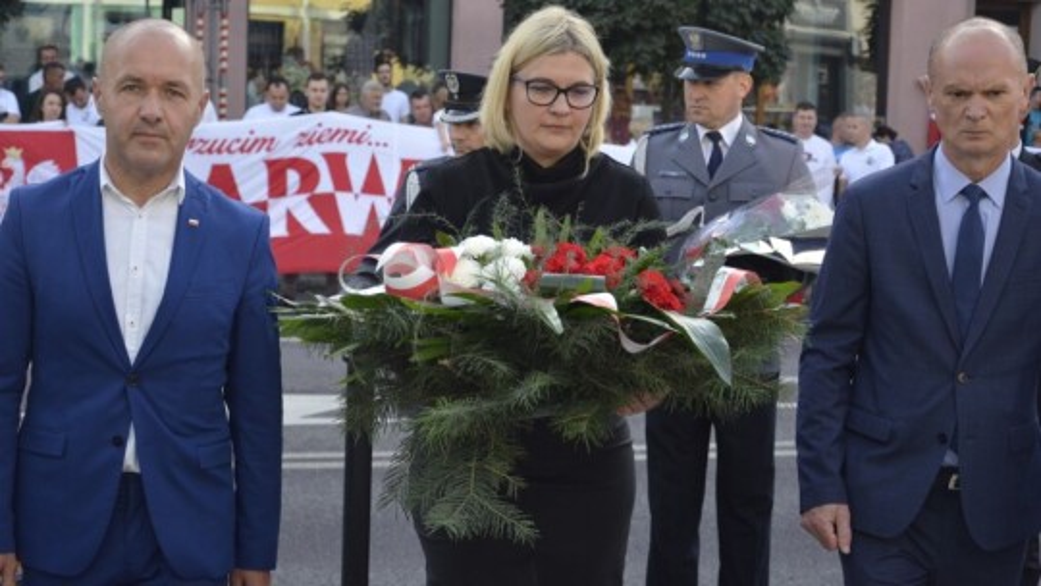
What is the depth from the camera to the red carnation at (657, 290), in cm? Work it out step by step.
Edges: (641, 272), (680, 311)
Physical size across the line of sight ≈ 11.6 cm
Apparent size = sqrt((680 - 641)^2 + (311 - 272)^2) = 55 px
Focal length ≈ 1870 px
Depth = focal length * physical size / apparent size = 1870 * 11.6 / 55 = 394.4 cm
